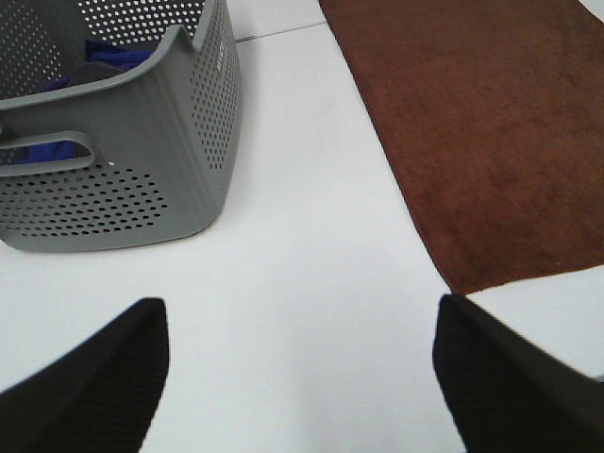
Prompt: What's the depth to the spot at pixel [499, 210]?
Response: 436mm

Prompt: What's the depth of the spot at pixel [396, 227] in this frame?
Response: 440mm

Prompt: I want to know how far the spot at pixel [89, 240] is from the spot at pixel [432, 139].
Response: 366mm

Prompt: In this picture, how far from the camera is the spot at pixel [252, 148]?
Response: 538mm

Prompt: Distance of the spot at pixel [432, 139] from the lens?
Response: 509mm

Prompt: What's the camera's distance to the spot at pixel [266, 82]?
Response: 619mm

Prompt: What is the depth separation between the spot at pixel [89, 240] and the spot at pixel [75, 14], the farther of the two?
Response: 174mm

